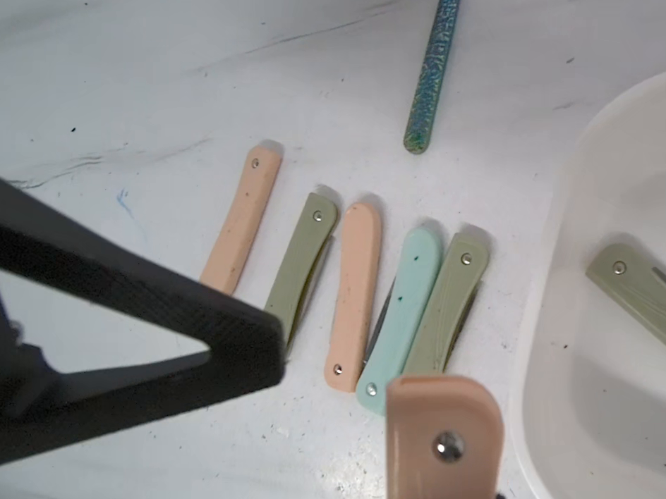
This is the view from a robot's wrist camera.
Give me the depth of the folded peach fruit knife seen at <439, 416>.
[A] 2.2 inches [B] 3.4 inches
B
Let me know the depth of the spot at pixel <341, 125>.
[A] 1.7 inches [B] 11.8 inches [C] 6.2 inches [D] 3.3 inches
B
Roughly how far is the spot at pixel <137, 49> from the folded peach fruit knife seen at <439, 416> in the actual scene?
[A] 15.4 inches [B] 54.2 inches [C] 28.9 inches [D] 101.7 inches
A
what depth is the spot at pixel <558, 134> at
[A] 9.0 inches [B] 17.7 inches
A
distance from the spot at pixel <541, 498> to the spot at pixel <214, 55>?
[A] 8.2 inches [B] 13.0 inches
B
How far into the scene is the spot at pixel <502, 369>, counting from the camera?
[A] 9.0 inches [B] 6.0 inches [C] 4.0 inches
A
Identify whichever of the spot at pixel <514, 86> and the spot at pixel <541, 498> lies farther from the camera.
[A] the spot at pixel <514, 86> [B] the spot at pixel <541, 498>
A
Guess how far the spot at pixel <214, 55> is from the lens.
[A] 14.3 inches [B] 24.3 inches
A
